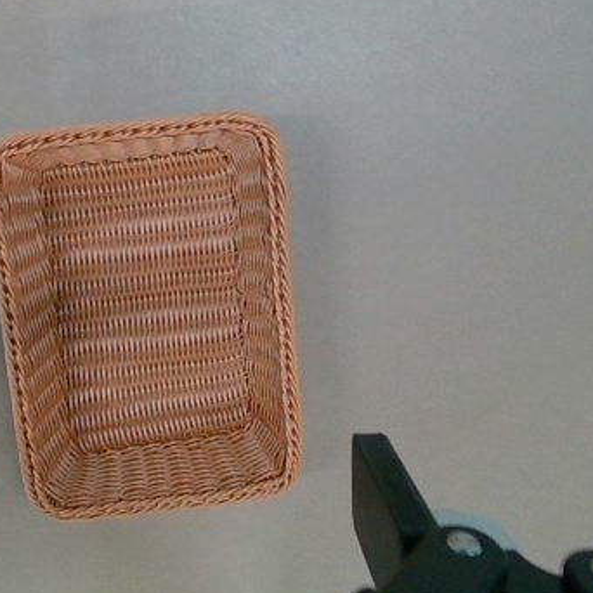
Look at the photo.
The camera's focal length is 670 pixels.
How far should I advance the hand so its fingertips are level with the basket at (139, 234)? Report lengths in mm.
Close to 436 mm.
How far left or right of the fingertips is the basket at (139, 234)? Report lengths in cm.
Just about 3.9 cm to the left.
